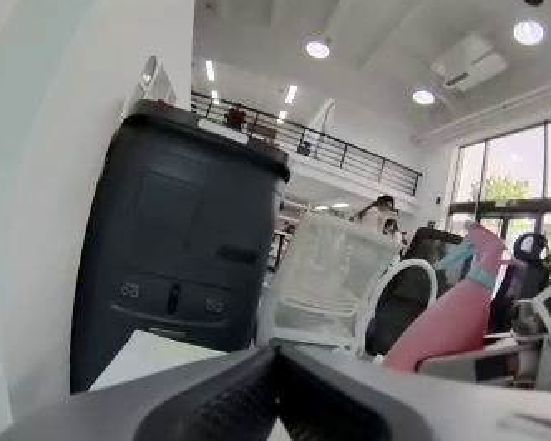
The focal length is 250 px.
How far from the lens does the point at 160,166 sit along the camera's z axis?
1.952 ft

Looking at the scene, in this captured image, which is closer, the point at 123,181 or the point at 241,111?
the point at 123,181

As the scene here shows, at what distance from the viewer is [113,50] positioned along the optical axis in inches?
15.53

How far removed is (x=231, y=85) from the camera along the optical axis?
603.5 cm

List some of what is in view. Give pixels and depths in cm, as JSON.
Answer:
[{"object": "pink bottle", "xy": [448, 314], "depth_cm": 20.2}, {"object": "dark bin", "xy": [176, 252], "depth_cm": 62.1}]

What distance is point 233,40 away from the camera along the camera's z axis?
5.41m

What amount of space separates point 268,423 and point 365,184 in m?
6.86

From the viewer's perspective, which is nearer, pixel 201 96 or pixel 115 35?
pixel 115 35

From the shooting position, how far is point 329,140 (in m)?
6.41

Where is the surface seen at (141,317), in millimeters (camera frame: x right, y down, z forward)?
(-354, 257, 589)

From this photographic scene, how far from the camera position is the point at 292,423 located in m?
0.09

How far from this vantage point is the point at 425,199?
6250mm

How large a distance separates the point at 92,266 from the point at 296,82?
6.41 m

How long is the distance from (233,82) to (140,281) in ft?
21.77

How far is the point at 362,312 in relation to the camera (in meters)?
1.02

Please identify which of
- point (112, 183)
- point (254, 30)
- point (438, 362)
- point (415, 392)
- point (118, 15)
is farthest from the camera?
point (254, 30)

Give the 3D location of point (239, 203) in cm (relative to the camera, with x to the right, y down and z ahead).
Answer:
(-9.9, -4.9, 68.7)

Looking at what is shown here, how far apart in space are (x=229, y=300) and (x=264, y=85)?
6.50 m
